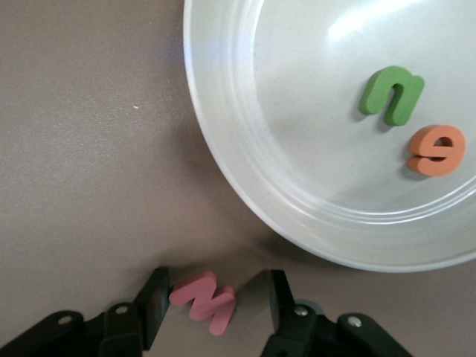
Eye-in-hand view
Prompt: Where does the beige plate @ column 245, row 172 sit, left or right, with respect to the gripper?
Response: Right, I think.

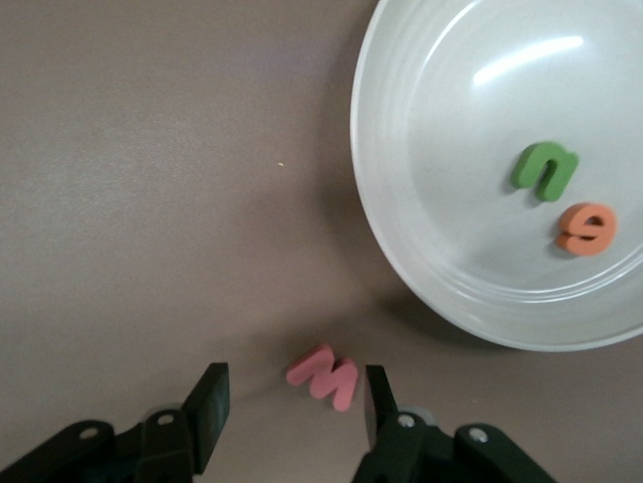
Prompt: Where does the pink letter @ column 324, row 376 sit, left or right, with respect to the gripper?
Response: Right, I think.

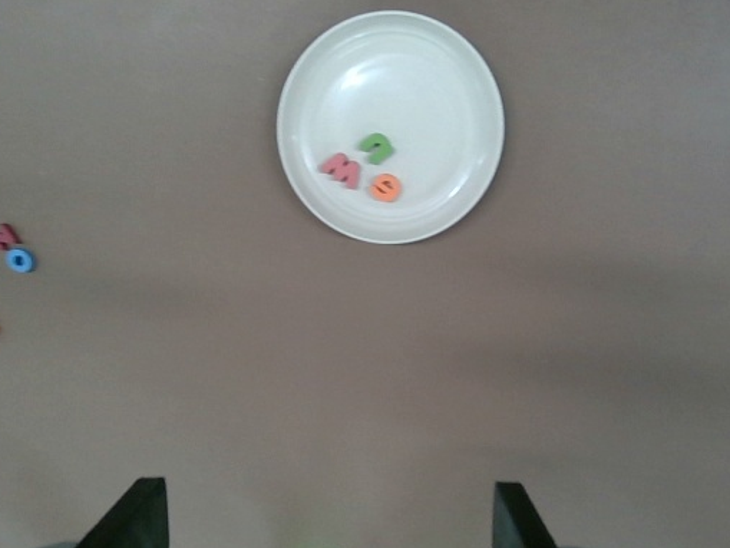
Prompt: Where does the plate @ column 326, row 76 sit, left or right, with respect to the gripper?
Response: Left, I think.

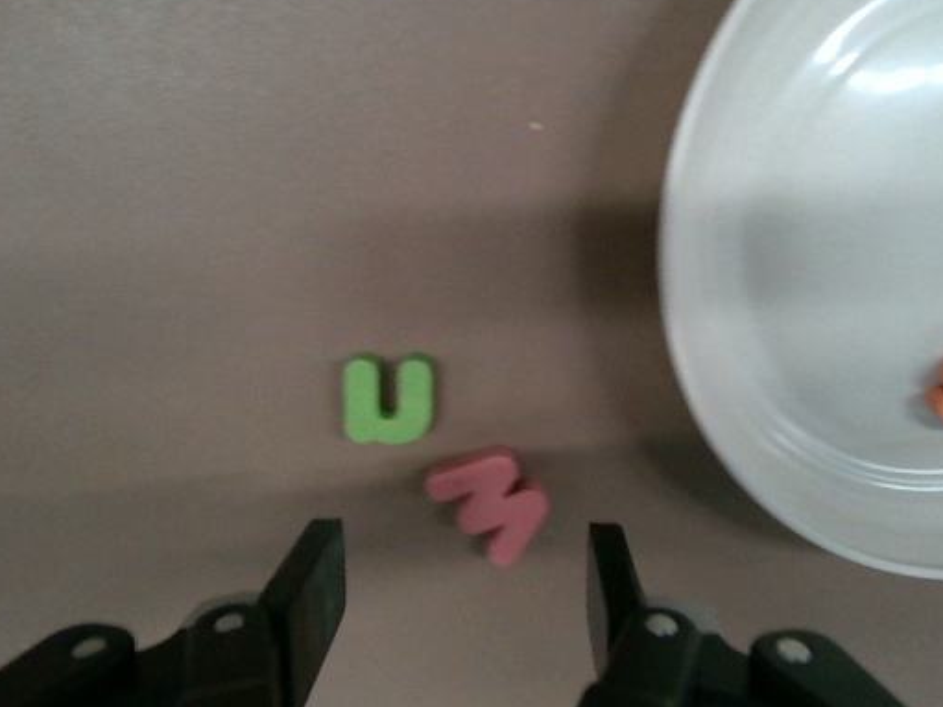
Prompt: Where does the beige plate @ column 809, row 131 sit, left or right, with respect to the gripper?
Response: Right, I think.

